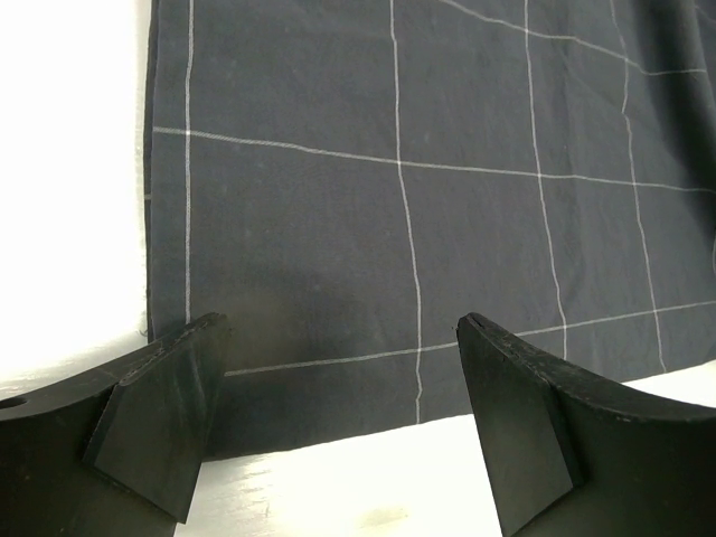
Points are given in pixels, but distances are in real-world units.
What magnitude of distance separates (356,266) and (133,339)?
0.288 feet

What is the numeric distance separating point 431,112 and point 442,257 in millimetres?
73

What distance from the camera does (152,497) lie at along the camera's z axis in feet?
0.32

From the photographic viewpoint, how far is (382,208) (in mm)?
195

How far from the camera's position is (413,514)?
185 mm

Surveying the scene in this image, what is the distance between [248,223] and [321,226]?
0.098ft

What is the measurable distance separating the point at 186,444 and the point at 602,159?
0.29 m

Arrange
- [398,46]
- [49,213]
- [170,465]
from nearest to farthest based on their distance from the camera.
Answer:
[170,465] < [49,213] < [398,46]

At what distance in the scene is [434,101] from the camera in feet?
0.72

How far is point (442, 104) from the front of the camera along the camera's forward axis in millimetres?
221

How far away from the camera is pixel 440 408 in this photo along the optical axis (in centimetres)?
19.6

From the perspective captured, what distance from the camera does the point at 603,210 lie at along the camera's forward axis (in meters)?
0.27

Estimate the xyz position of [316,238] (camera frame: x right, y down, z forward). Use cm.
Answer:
(-1.8, -1.5, 17.8)

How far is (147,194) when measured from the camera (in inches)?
5.92

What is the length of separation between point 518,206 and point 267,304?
14.9cm

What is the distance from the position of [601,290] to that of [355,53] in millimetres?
195

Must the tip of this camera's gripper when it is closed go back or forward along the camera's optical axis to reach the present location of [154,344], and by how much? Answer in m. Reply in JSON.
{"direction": "back", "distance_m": 0.034}

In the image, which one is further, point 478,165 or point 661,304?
point 661,304

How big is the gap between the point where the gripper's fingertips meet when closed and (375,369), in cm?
4.3

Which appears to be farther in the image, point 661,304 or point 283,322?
point 661,304

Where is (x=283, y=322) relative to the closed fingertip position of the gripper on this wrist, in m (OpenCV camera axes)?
(-0.024, 0.002, 0.018)

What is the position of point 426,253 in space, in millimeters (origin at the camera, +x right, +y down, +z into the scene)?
(31, -10, 204)

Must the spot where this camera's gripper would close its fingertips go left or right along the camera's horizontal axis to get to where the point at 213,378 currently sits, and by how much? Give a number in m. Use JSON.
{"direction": "left", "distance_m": 0.041}

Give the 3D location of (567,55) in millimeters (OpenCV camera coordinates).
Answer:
(131, -139, 275)

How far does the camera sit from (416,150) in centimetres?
20.9

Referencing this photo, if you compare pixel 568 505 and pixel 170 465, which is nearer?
pixel 568 505

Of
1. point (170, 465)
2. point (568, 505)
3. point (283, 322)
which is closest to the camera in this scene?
point (568, 505)
